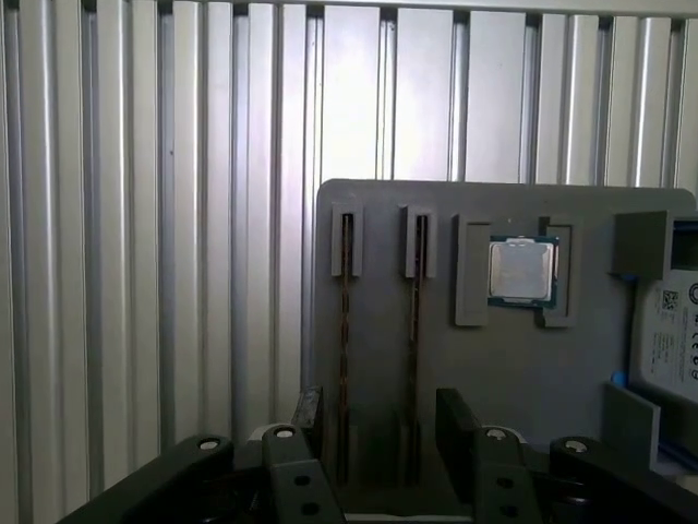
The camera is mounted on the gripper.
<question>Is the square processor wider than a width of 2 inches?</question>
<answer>no</answer>
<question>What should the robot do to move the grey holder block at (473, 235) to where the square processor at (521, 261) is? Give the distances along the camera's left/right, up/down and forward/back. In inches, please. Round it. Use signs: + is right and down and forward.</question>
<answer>(1, 1, 0)</answer>
